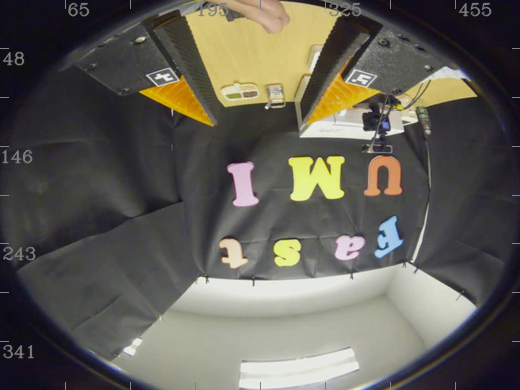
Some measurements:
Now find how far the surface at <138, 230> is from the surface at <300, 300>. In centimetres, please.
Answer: approximately 162.9 cm
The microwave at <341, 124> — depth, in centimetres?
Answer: approximately 54.6 cm
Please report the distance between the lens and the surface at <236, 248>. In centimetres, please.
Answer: approximately 117.5 cm
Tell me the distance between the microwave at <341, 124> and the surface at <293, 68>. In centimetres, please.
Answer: approximately 30.5 cm
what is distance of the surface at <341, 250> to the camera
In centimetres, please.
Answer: approximately 115.9 cm
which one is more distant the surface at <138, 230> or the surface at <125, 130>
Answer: the surface at <138, 230>
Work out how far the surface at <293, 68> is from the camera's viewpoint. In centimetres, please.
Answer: approximately 47.3 cm
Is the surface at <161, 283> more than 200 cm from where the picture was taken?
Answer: no
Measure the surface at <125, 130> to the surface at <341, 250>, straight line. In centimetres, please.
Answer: approximately 160.9 cm
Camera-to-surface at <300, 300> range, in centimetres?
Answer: approximately 144.5 cm
